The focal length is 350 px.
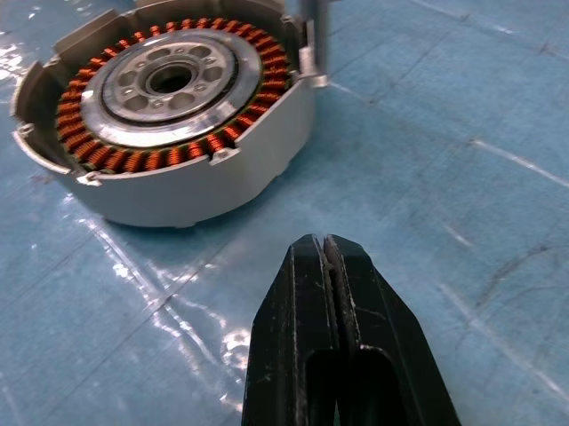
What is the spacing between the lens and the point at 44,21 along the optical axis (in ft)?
0.694

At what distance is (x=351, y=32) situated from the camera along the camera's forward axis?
0.169 m

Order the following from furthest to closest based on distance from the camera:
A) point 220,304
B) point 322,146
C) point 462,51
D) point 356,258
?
1. point 462,51
2. point 322,146
3. point 220,304
4. point 356,258

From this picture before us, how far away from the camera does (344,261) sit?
7.7cm

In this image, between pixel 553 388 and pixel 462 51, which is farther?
pixel 462 51

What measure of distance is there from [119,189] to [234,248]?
0.127ft

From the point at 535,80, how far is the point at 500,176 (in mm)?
55

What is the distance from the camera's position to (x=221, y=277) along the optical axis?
11.0 cm

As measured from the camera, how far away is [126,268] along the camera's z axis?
11.5 centimetres

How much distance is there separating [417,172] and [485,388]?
68 mm

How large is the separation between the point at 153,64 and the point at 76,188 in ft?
0.166

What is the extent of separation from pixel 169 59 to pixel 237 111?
0.036 m

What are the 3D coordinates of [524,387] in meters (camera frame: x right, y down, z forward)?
(0.059, 0.042, 0.085)

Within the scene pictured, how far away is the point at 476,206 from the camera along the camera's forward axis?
0.370 feet

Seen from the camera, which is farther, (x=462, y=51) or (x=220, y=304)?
(x=462, y=51)

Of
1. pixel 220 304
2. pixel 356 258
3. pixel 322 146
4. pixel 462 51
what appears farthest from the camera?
pixel 462 51

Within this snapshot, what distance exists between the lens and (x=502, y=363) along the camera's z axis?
0.290 feet

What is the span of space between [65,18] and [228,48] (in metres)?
0.156

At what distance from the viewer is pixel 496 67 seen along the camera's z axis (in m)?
0.146

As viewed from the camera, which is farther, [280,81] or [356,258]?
[280,81]

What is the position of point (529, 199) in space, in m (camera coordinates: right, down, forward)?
(0.080, -0.005, 0.112)

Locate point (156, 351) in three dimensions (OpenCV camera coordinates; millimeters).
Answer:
(-36, 39, 100)

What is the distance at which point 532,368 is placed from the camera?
8.7 centimetres
